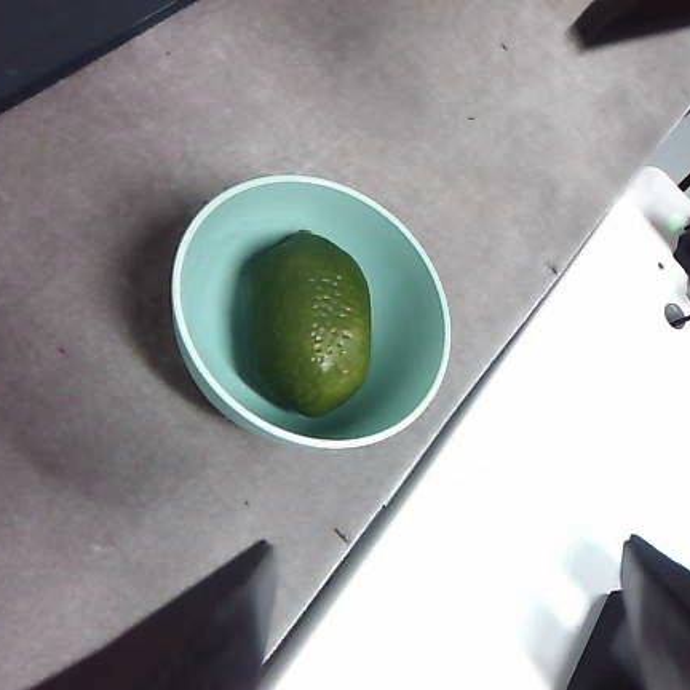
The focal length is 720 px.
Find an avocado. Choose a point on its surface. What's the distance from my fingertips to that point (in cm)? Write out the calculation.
Where the fingertips would meet: pixel (457, 558), depth ≈ 12.3 cm
Avocado: pixel (302, 325), depth ≈ 29.7 cm
Ahead = object depth - fingertip depth = 29.7 - 12.3 = 17.4 cm
Right of the fingertips ≈ -6.2 cm
Down from the fingertips ≈ -5.4 cm
Distance = √(ahead² + right² + down²) = √(17.4² + (-6.2)² + (-5.4)²) = 19.2 cm
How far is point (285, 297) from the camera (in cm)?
30.0
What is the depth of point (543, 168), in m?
0.479
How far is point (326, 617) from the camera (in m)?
0.318
